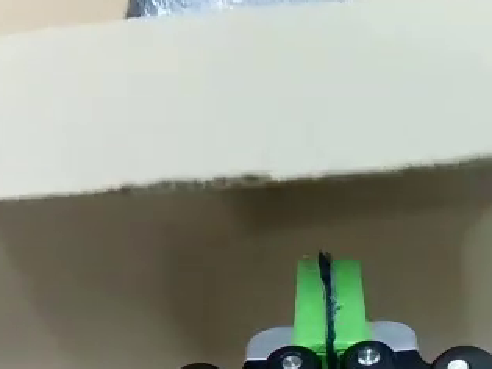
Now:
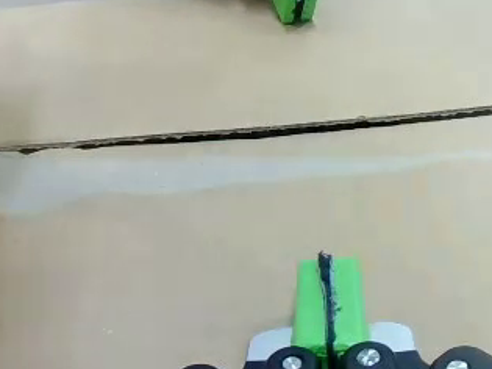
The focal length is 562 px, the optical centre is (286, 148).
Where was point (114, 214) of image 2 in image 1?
out of view
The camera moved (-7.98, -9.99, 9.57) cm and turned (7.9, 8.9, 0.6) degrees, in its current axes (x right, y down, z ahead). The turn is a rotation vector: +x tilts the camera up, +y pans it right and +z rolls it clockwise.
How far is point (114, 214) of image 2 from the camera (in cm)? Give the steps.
In image 1: out of view, so can't triangulate
Depth: about 18.7 cm
